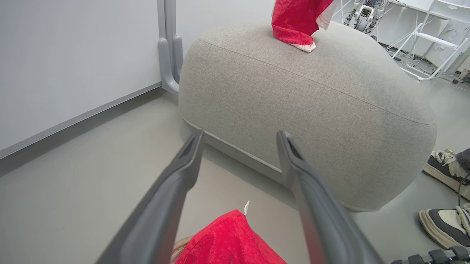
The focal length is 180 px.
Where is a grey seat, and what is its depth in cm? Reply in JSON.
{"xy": [335, 94], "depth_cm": 31.2}
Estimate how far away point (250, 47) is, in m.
0.367
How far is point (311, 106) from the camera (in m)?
0.322
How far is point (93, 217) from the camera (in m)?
0.372
